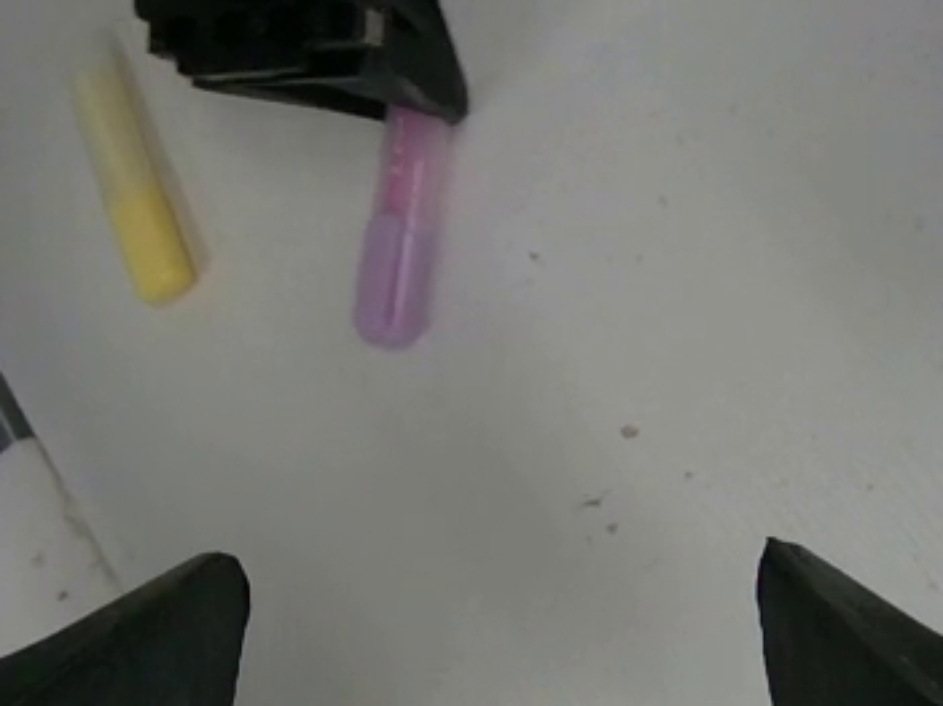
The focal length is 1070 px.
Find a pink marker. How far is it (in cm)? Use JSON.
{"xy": [401, 242], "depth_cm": 37.6}
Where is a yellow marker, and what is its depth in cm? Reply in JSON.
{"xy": [135, 183], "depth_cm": 41.4}
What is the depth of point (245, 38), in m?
0.290
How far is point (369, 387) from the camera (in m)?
0.392
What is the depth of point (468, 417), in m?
0.378
